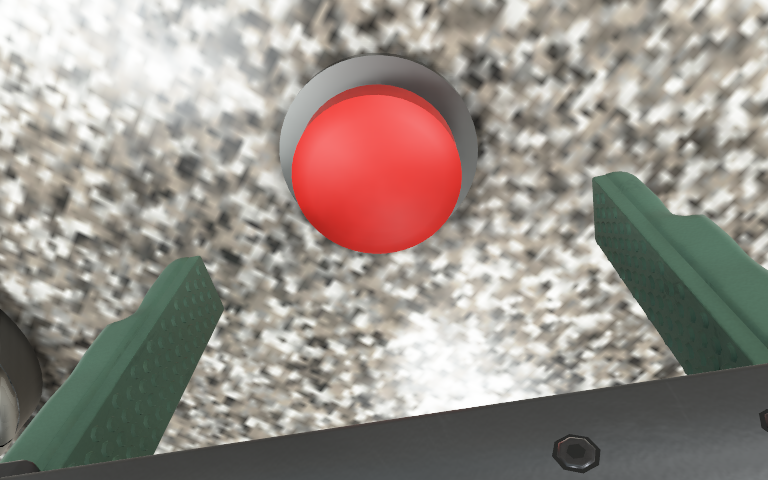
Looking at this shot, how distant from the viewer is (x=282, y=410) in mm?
264

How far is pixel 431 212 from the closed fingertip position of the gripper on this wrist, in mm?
29

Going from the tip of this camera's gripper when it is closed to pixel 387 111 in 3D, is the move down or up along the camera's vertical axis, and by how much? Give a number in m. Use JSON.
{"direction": "up", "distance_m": 0.041}

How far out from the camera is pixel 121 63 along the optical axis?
18.4 centimetres

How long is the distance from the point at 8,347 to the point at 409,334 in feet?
0.580

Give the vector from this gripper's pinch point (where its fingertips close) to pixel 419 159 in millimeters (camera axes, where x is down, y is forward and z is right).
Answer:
(-27, 15, 8)

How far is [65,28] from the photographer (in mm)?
179

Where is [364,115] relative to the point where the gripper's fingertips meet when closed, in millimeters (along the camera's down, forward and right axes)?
(-40, 9, -9)

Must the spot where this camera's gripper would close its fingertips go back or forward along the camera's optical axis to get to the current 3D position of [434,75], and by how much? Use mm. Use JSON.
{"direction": "forward", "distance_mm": 27}

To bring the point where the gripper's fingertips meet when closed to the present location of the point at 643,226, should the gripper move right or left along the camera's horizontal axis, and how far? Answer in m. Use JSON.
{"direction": "right", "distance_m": 0.053}

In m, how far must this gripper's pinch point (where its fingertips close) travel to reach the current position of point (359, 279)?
0.075

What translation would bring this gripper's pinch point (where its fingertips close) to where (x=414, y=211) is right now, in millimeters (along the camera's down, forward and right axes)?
(-12, 24, 7)

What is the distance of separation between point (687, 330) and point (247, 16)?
157 millimetres

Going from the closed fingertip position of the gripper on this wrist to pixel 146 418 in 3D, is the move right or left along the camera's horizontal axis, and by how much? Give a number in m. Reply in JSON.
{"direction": "left", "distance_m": 0.054}

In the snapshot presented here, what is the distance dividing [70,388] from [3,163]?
13.7 centimetres

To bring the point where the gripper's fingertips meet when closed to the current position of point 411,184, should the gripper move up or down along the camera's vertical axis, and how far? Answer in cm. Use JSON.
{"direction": "up", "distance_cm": 2.0}

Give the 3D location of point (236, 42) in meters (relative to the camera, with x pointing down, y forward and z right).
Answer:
(-0.067, 0.180, -0.050)

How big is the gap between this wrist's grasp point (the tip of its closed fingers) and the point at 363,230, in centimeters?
3.0

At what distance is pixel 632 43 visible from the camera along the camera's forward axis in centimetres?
17.8

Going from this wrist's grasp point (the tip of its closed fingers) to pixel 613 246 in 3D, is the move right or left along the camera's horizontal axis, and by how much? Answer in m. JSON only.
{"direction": "right", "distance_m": 0.053}
